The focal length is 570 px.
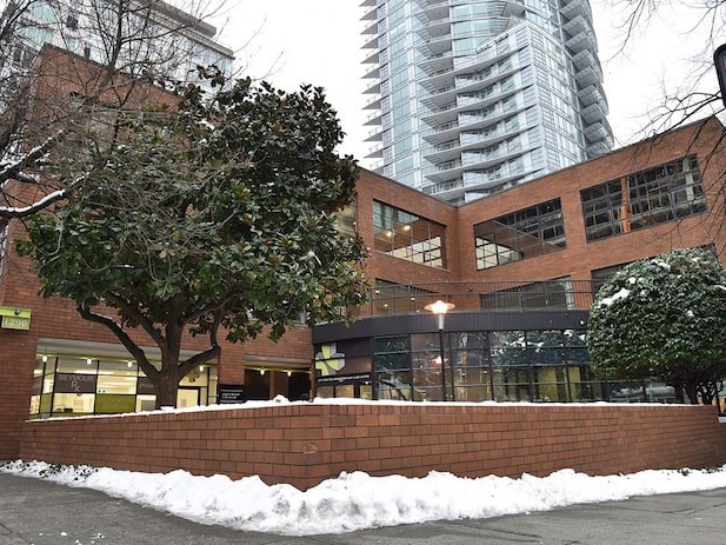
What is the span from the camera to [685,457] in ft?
37.4

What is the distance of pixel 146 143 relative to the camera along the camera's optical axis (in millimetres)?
7700

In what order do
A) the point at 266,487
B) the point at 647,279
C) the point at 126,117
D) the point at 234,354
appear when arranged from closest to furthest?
the point at 266,487
the point at 126,117
the point at 647,279
the point at 234,354

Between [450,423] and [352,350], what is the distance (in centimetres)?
1455

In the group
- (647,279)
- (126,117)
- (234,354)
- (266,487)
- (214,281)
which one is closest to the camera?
(266,487)

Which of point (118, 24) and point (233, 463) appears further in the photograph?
point (118, 24)

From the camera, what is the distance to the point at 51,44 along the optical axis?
25.9 ft

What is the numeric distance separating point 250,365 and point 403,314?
24.8 ft

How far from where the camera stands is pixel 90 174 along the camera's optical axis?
6.34m

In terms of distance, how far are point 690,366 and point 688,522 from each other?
10338 millimetres

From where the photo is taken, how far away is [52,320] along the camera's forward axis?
16194 mm

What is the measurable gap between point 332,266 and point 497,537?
21.5 feet

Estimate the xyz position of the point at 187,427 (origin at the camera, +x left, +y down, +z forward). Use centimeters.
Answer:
(218, 193, 702)

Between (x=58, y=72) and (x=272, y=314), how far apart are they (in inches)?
209

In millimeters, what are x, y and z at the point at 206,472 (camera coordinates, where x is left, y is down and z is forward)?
(1790, 2288, 6471)

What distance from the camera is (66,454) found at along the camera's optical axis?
10.5 meters

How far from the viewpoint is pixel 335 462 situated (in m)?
5.50

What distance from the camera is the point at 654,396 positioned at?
20.3 metres

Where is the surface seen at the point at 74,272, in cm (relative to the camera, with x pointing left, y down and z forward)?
(428, 0, 839)

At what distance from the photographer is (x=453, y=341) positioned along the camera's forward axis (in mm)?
20300

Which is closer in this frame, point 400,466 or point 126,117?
point 400,466

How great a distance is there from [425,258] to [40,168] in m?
22.7

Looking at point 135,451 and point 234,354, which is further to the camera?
point 234,354
